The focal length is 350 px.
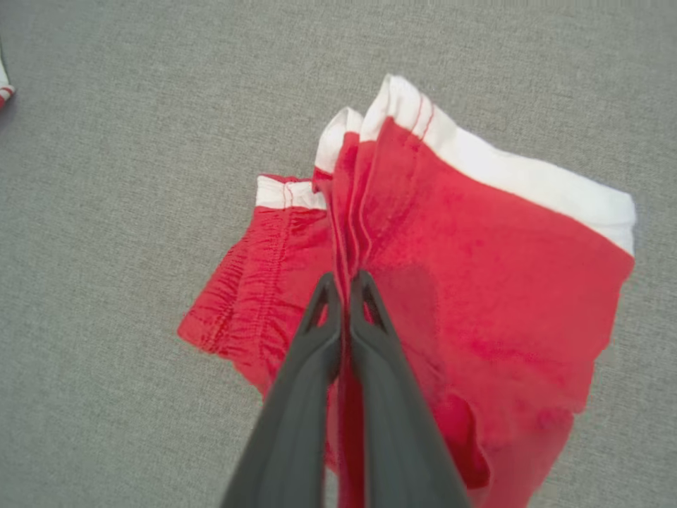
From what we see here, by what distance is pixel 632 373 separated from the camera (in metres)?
0.179

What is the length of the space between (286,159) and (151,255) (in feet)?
0.327

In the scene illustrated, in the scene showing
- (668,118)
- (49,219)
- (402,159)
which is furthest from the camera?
(49,219)

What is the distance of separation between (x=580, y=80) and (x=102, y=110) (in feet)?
0.975

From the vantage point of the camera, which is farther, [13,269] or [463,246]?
[13,269]

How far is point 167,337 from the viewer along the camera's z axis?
20.2cm

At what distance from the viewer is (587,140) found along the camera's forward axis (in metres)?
0.194

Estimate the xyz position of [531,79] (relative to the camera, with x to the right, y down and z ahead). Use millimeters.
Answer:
(113, -102, 202)

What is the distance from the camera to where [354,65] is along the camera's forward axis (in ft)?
0.691

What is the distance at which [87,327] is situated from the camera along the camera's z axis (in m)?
0.208

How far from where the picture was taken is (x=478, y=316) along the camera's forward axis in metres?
0.167

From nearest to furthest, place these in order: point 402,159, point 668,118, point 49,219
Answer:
point 402,159 < point 668,118 < point 49,219

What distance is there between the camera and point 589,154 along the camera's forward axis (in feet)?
0.632

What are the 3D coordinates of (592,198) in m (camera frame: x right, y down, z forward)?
(0.133, -0.029, 0.182)

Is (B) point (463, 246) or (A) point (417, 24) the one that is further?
(A) point (417, 24)

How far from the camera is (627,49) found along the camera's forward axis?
204 millimetres

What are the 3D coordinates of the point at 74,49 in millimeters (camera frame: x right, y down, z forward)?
(-184, -142, 229)

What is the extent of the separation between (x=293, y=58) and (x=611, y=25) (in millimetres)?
198

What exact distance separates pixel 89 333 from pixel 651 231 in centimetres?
32.9

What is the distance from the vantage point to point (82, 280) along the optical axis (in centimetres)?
21.0

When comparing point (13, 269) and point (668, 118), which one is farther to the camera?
point (13, 269)

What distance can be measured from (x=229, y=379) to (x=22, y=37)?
0.952 feet

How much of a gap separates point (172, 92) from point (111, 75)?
0.157ft
